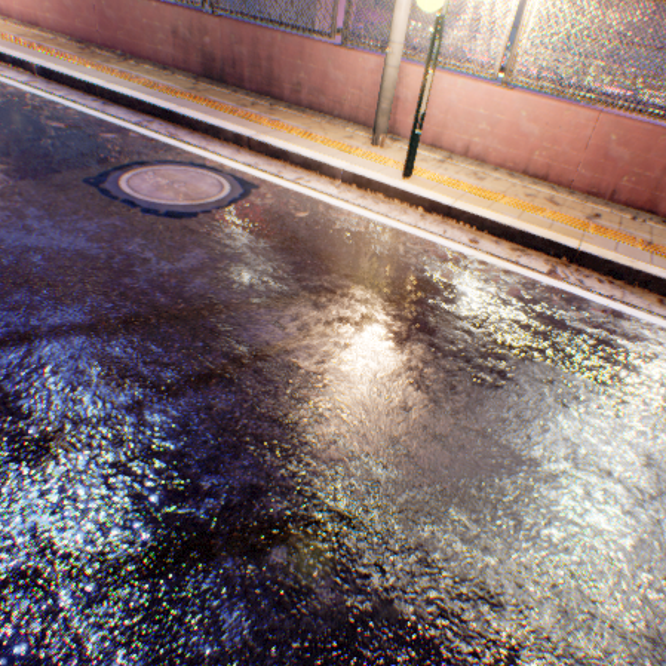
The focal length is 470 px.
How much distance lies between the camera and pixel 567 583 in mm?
2016

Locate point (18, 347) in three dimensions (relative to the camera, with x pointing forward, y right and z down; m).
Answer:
(2.77, -1.71, 0.07)

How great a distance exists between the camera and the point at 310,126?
683cm

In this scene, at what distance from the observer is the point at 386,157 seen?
6063 mm

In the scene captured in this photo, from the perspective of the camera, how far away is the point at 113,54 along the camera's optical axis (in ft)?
29.3

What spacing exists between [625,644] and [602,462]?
96 cm

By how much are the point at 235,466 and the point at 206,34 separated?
26.5 feet

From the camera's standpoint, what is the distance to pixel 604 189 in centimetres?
579

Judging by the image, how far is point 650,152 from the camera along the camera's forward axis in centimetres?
534

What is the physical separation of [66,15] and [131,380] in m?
10.1

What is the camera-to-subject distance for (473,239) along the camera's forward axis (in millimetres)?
4817

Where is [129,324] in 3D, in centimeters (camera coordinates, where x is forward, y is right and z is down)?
(305, -124, -7)

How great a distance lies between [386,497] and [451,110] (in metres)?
5.81

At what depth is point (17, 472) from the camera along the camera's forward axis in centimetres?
217

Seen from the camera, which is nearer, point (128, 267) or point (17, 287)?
point (17, 287)

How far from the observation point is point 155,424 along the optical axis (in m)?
2.45

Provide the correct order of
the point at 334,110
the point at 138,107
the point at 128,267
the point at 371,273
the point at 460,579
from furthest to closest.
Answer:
1. the point at 334,110
2. the point at 138,107
3. the point at 371,273
4. the point at 128,267
5. the point at 460,579

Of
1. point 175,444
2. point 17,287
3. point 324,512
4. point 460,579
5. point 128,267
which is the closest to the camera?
point 460,579

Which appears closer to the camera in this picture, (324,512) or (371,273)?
(324,512)

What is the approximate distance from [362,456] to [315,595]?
0.70 metres

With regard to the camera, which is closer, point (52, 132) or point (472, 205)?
point (472, 205)

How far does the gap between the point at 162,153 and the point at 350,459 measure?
4.70m

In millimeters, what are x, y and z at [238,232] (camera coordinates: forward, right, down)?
(4256, -824, -910)
